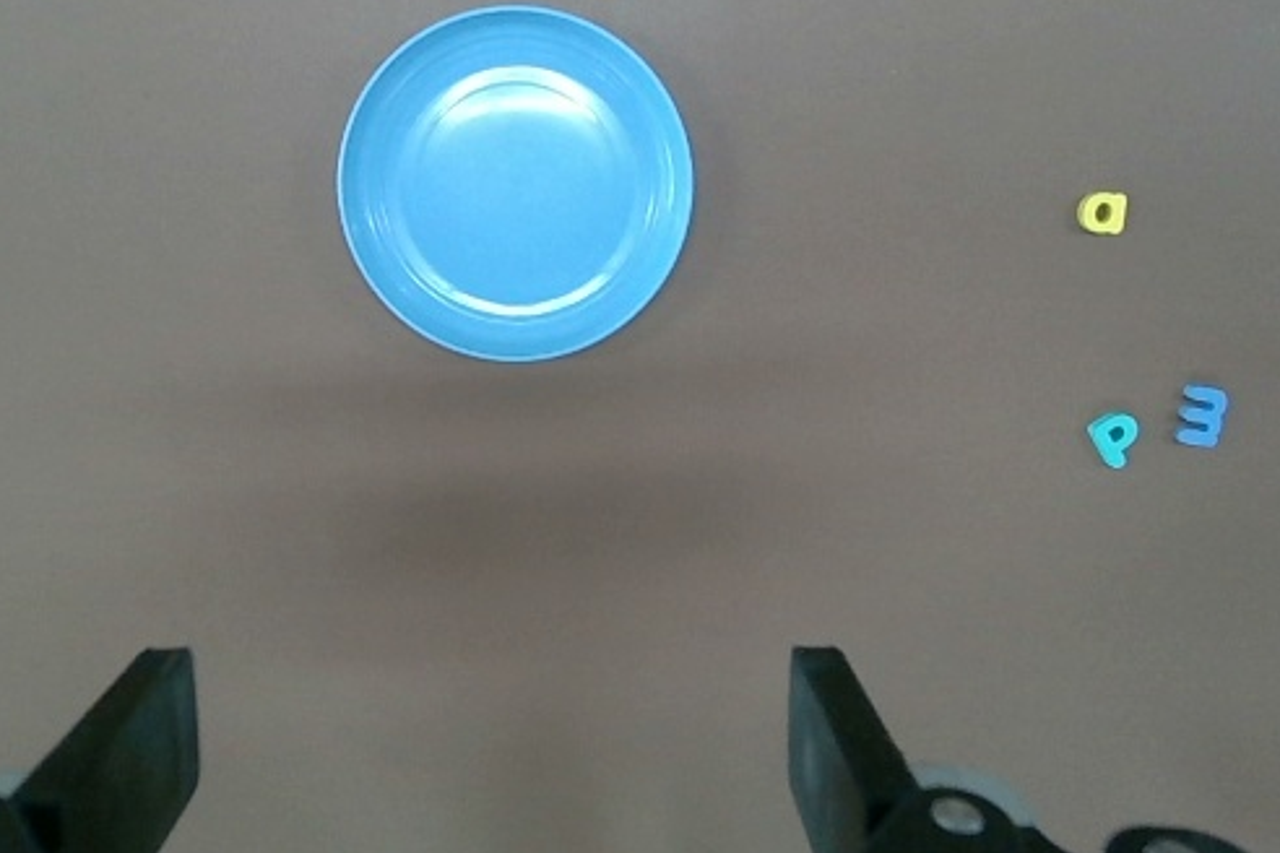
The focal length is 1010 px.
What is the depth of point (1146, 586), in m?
0.632
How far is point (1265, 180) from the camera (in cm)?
59.4
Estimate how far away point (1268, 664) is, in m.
0.642
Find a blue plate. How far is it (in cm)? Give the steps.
Location: (513, 162)
Opposite edges: (515, 6), (515, 360)
Size in pixels = 360 − 6 = 354 px
Real size ≈ 19.6 cm
Distance from the camera = focal length × real size ÷ size in pixels = 1010 × 19.6 ÷ 354 = 55.9 cm
